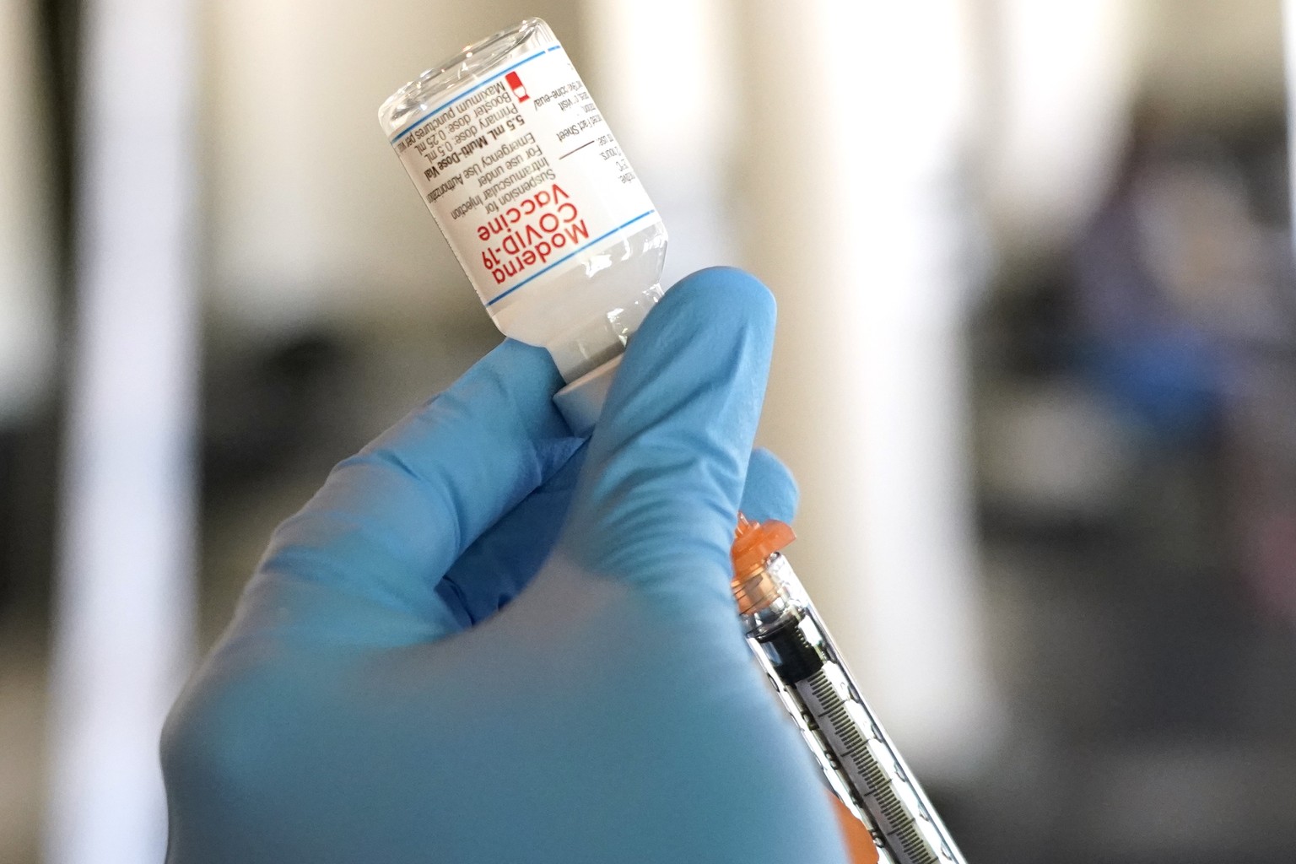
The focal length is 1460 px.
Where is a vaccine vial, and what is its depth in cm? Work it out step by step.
Pixel: (534, 201)
Edges: (464, 50), (612, 372)
Span in pixels = √((612 − 464)² + (372 − 50)²) = 354 px
Physical span ≈ 4.3 cm
Depth = focal length × physical span ÷ span in pixels = 1460 × 4.3 ÷ 354 = 17.7 cm
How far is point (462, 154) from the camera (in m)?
0.176
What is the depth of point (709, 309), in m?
0.192
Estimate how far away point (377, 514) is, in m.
0.188
